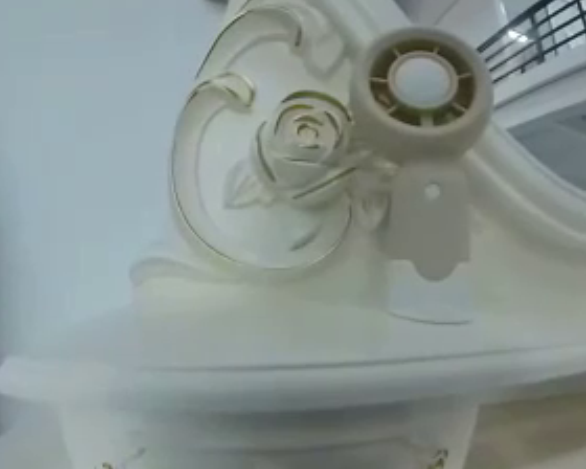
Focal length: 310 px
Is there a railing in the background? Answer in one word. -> Yes
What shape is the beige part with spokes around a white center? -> It is round, like a ring or wheel.
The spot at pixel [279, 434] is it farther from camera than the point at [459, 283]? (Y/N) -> N.
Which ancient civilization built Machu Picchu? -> Machu Picchu was built by the Inca.
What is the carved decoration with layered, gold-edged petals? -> It is a carved rose.
